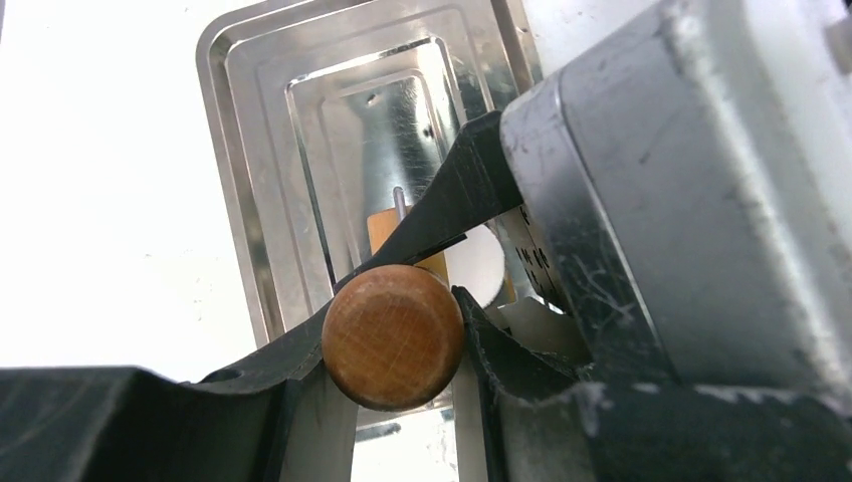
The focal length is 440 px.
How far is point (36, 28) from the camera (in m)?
0.372
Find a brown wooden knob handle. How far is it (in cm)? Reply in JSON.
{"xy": [392, 328], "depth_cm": 9.3}
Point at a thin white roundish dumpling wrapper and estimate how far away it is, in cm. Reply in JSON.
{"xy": [474, 256], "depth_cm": 32.3}
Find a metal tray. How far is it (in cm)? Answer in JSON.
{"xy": [347, 82], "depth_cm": 34.6}
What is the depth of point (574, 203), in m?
0.065
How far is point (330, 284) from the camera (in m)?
0.334
